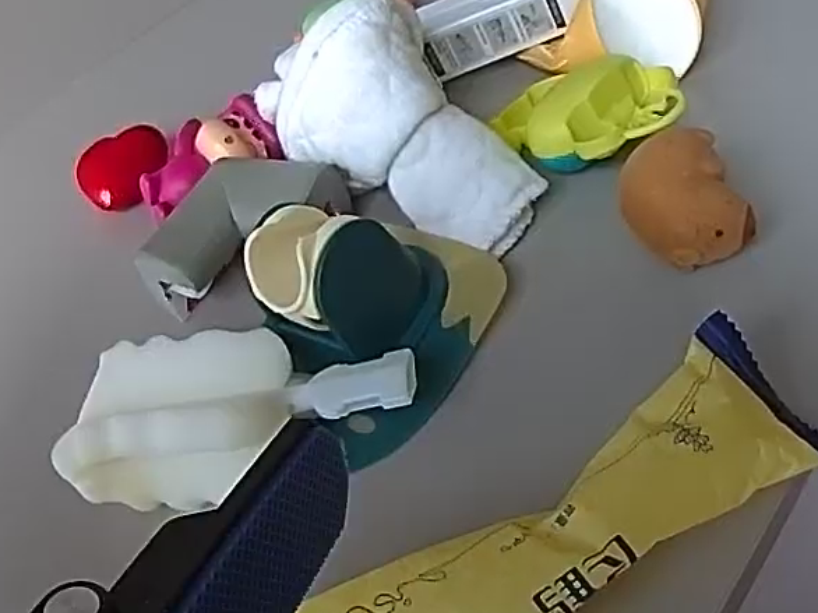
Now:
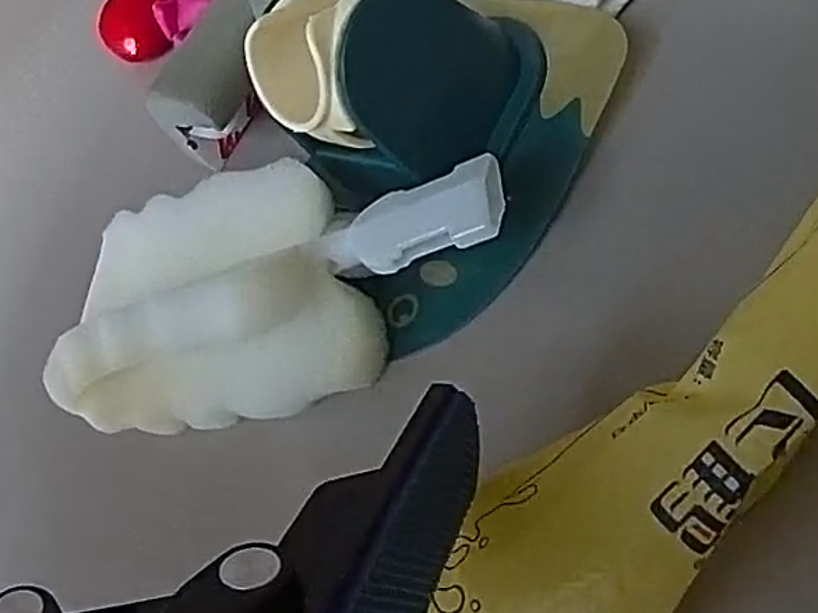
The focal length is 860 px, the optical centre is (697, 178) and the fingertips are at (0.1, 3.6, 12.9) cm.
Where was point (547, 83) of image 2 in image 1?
[447, 301]
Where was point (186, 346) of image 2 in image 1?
[179, 449]
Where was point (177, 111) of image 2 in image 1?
[162, 269]
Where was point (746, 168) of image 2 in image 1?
[577, 381]
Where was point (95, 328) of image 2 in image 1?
[105, 425]
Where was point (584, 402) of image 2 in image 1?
[465, 521]
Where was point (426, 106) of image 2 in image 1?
[367, 309]
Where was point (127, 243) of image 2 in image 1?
[128, 366]
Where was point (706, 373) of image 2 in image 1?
[561, 523]
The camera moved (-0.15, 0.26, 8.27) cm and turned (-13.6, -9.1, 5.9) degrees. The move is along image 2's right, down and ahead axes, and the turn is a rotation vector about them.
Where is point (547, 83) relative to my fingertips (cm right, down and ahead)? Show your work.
Match in image 1: (447, 301)
Lens distortion: too large to triangulate
Estimated depth: about 18.4 cm
Right of the camera = (x - centre x) * depth / focal length = (547 - 697) * 18.4 / 860 = -3.2 cm
Down from the camera = (y - centre y) * depth / focal length = (83 - 178) * 18.4 / 860 = -2.0 cm
From the fingertips = (right, down, depth) - fingertips = (-3.2, -2.0, 18.4) - (0.1, 3.6, 12.9) = (-3.3, -5.6, 5.5) cm
Would the fingertips close on that exact spot? no
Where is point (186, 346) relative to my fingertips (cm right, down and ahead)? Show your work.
Match in image 1: (179, 449)
Lens distortion: too large to triangulate
Estimated depth: about 15.0 cm
Right of the camera: about -10.4 cm
Down from the camera: about 3.4 cm
From the fingertips = (right, down, depth) - fingertips = (-10.4, 3.4, 15.0) - (0.1, 3.6, 12.9) = (-10.5, -0.2, 2.1) cm
Would the fingertips close on that exact spot? no
